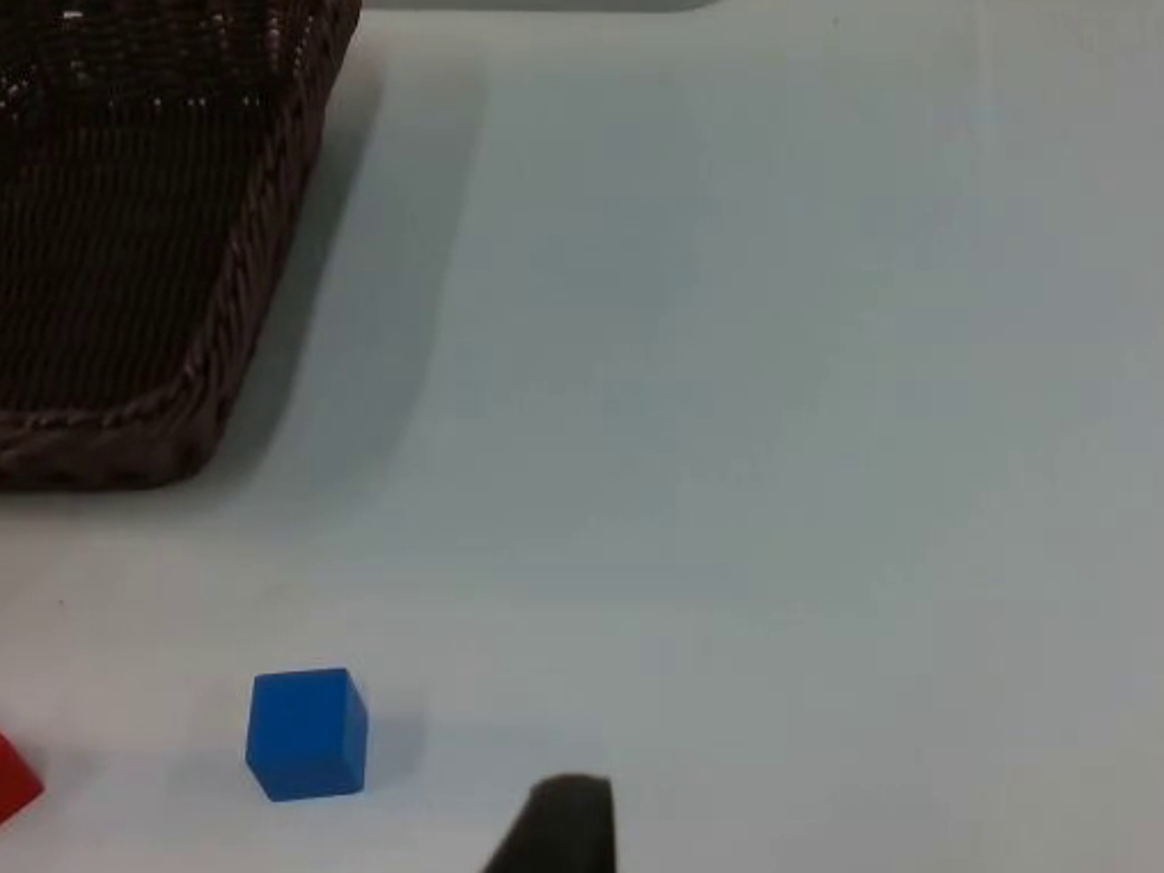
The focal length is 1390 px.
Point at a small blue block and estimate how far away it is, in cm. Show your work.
Location: (310, 732)
Edges: (300, 673), (312, 798)
Size in pixels = sqrt((312 - 300)^2 + (798 - 673)^2) = 126 px
Physical size: about 3.9 cm
Depth = focal length * physical size / size in pixels = 1390 * 3.9 / 126 = 43.0 cm
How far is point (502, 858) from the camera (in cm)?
10.0
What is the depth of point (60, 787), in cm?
44.1
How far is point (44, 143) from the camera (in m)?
0.653
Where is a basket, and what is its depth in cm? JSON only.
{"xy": [262, 205], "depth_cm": 53.5}
